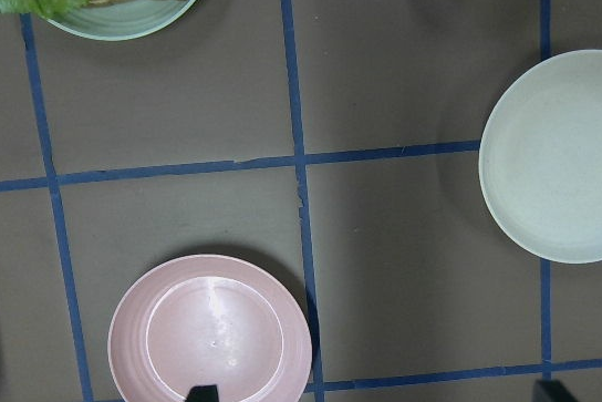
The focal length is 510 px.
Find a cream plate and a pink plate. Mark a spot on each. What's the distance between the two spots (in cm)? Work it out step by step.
Cream plate: at (583, 156), depth ≈ 50.4 cm
Pink plate: at (210, 349), depth ≈ 53.5 cm
Offset across the image ≈ 42.4 cm
Depth offset = 53.5 - 50.4 = 3.1 cm
Total distance = √(offset across the image² + depth offset²) = √(42.4² + 3.1²) = 42.5 cm
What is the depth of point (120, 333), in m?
0.521
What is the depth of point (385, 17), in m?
0.483
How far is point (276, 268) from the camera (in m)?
0.523
